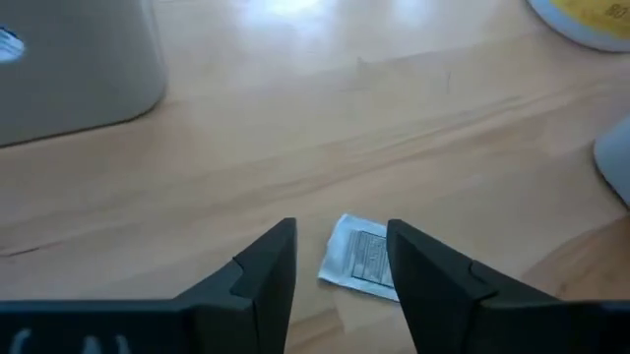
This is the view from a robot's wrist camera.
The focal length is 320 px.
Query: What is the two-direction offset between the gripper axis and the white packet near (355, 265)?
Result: 7 millimeters to the right; 30 millimeters down
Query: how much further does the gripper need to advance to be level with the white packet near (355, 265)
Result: around 25 millimeters
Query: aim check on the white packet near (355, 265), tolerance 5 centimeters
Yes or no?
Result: yes
